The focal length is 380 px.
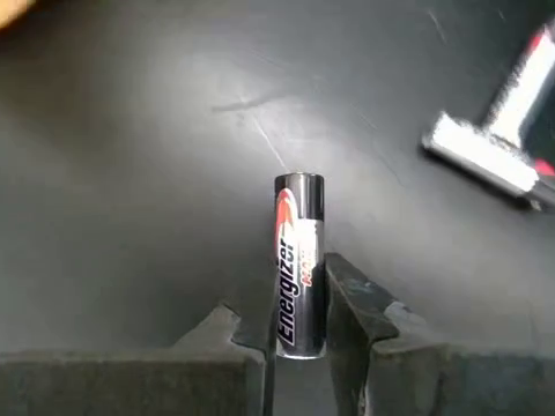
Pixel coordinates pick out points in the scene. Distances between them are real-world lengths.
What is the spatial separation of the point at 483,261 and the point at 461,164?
3.7 cm

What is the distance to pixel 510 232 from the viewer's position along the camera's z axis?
0.144 meters

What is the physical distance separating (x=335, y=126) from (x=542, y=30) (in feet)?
0.273

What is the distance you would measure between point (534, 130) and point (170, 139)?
13.4 centimetres

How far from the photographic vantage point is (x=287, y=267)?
3.71 inches

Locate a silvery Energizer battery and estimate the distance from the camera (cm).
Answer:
(300,266), 9.3 cm

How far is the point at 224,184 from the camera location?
13.8 cm

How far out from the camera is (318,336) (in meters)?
0.093

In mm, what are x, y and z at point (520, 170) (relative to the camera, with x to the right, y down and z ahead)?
(82, -13, 131)

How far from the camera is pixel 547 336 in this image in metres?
0.142

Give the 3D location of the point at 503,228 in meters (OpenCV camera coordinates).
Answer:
(0.084, 0.008, 0.144)

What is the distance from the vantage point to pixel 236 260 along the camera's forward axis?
0.447 feet

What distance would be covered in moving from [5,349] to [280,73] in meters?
0.150

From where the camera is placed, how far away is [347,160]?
0.465ft

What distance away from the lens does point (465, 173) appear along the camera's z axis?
0.473ft
